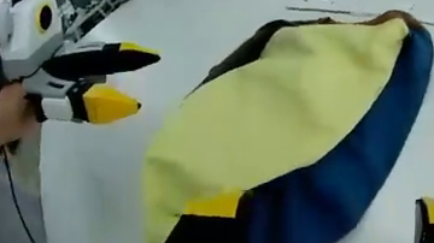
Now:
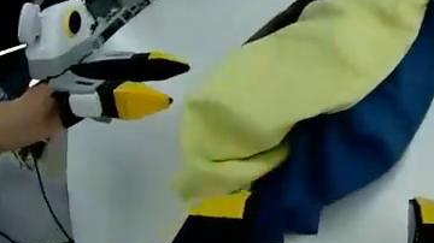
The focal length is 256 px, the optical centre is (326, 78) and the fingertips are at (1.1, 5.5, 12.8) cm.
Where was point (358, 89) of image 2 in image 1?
[323, 141]
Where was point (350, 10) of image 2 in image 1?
[319, 46]
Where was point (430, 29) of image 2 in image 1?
[406, 67]
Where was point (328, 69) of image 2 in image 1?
[292, 118]
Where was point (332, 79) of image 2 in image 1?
[295, 131]
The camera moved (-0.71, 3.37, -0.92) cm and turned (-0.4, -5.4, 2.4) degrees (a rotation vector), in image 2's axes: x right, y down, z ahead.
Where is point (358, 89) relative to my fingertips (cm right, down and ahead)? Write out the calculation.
In image 1: (323, 141)
Lens distortion: small
With the camera's turn undone = (323, 141) rotated by (0.4, 5.4, -2.4) degrees = (350, 139)
Parallax in y = 139 - 89 = 50 px
Pixels from centre = 139 - 78 = 61 px
Depth = (focal length * move down - pixels from centre * move ahead) / parallax = (256 * 3.37 - 61 * (-0.92)) / 50 = (862.72 - (-56.12)) / 50 = 918.84 / 50 = 18.4 cm
Right of the camera = (x - centre x) * depth / focal length = (358 - 326) * 18.4 / 256 = 2.3 cm
Down from the camera = (y - centre y) * depth / focal length = (89 - 78) * 18.4 / 256 = 0.8 cm
Offset = (right, down, depth) - fingertips = (2.3, 0.8, 18.4) - (1.1, 5.5, 12.8) = (1.2, -4.7, 5.6) cm
Between the fingers? no
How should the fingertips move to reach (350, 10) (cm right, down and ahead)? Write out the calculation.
In image 1: (319, 46)
Lens distortion: small
With the camera's turn undone = (319, 46) rotated by (0.4, 5.4, -2.4) degrees = (342, 44)
Parallax in y = 44 - 10 = 34 px
Pixels from centre = 44 - 78 = -34 px
Depth = (focal length * move down - pixels from centre * move ahead) / parallax = (256 * 3.37 - (-34) * (-0.92)) / 34 = (862.72 - 31.28) / 34 = 831.44 / 34 = 24.5 cm
Right of the camera ~ 2.3 cm
Down from the camera ~ -6.8 cm
Offset = (right, down, depth) - fingertips = (2.3, -6.8, 24.5) - (1.1, 5.5, 12.8) = (1.2, -12.3, 11.7) cm
Between the fingers? no
